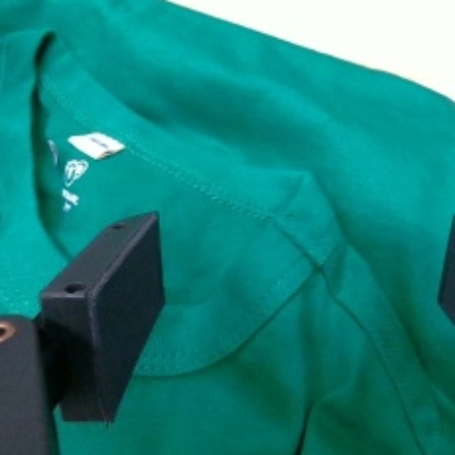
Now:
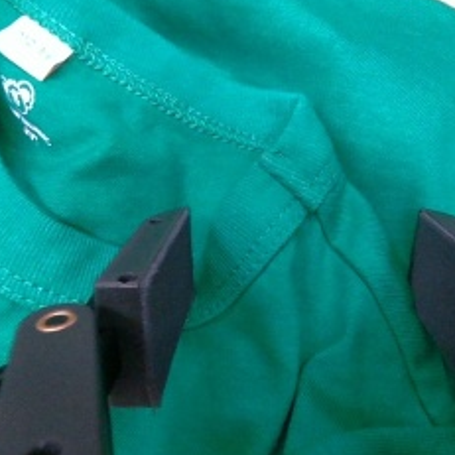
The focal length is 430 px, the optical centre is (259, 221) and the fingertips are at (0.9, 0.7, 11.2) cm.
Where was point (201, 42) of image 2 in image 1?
[218, 129]
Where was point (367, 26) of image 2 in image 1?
[354, 110]
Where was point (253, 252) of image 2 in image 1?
[265, 299]
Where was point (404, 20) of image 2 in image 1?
[387, 102]
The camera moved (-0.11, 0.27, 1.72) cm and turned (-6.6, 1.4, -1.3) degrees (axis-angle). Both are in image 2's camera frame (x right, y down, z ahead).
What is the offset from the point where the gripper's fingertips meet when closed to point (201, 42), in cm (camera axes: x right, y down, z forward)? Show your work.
Match in image 1: (218, 129)
Lens distortion: small
Corrected for the turn = (218, 129) rotated by (6.6, -1.4, 1.3) degrees = (209, 74)
Parallax in y = 74 - 42 = 32 px
Pixels from centre = 74 - 221 = -147 px
Depth = (focal length · move down - pixels from centre · move ahead) / parallax = (430 · 0.27 - (-147) · 1.72) / 32 = (116.1 - (-252.84)) / 32 = 368.94 / 32 = 11.5 cm
Right of the camera = (x - centre x) · depth / focal length = (201 - 259) · 11.5 / 430 = -1.6 cm
Down from the camera = (y - centre y) · depth / focal length = (42 - 221) · 11.5 / 430 = -4.8 cm
Offset = (right, down, depth) - fingertips = (-1.6, -4.8, 11.5) - (0.9, 0.7, 11.2) = (-2.5, -5.5, 0.3) cm
If I closed now, would that point be between the fingertips? no
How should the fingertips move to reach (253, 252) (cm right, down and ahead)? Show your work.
Match in image 1: (265, 299)
Lens distortion: small
Corrected for the turn = (265, 299) rotated by (6.6, -1.4, 1.3) degrees = (253, 249)
Parallax in y = 249 - 252 = -3 px, too small to triangulate
Depth by eye ≈ 8.7 cm
Right of the camera = (x - centre x) · depth / focal length = (253 - 259) · 8.7 / 430 = -0.1 cm
Down from the camera = (y - centre y) · depth / focal length = (252 - 221) · 8.7 / 430 = 0.6 cm
Offset = (right, down, depth) - fingertips = (-0.1, 0.6, 8.7) - (0.9, 0.7, 11.2) = (-1.0, -0.1, -2.5) cm
If I closed now, would that point be between the fingertips? yes
